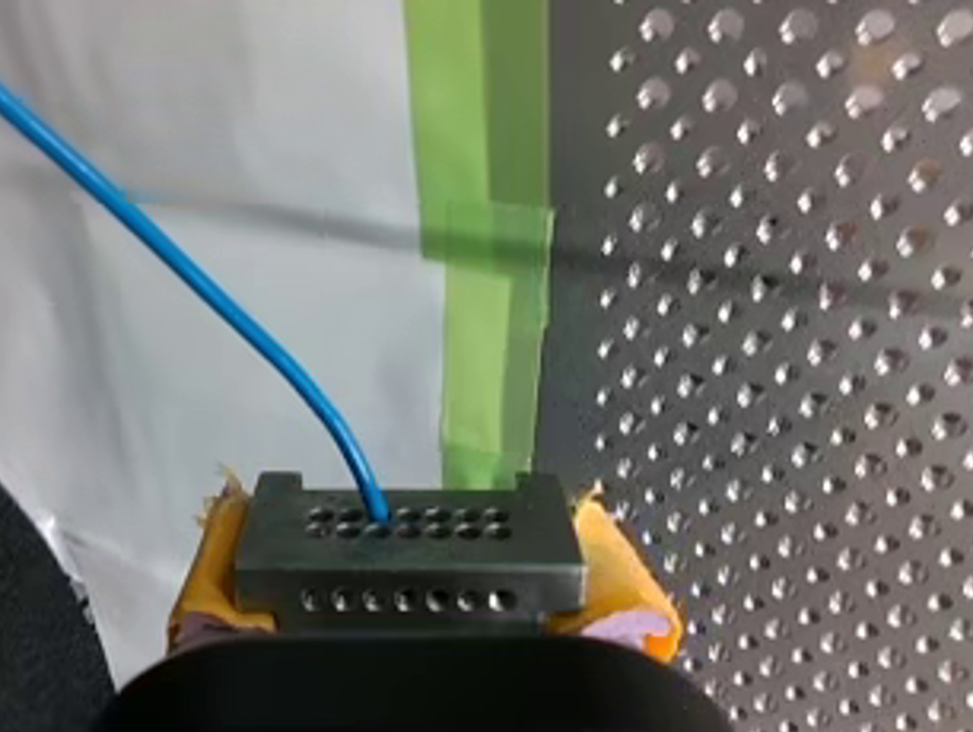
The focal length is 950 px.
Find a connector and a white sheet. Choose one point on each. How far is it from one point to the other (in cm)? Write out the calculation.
Connector: pixel (408, 539), depth ≈ 11.8 cm
White sheet: pixel (192, 431), depth ≈ 49.4 cm
Gap in the image plane ≈ 10.5 cm
Depth gap = 49.4 − 11.8 = 37.6 cm
Total distance = √(gap in the image plane² + depth gap²) = √(10.5² + 37.6²) = 39.0 cm
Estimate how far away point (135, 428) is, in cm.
51.9
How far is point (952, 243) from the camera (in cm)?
28.1
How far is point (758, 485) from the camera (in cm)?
34.7
